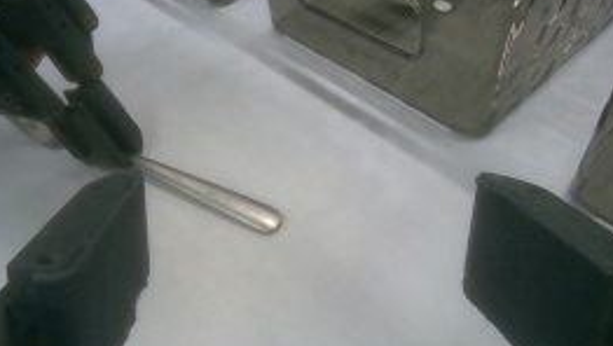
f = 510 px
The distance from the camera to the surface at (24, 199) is 24.7 centimeters.
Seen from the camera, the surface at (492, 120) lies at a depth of 23.9 centimeters.
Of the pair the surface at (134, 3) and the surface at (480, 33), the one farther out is the surface at (134, 3).
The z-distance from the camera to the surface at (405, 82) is 25.1 centimeters.
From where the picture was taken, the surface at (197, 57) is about 30.8 centimeters away.
